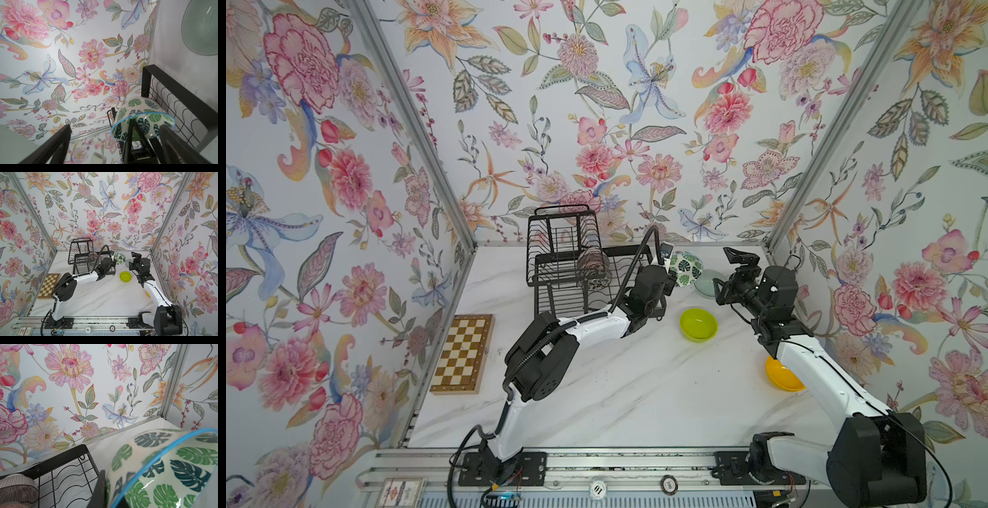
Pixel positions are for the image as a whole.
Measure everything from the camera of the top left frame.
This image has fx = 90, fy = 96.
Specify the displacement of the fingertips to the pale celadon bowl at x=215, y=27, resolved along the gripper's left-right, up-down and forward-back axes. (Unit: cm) Right 21.1cm, up 9.0cm, forward 14.6cm
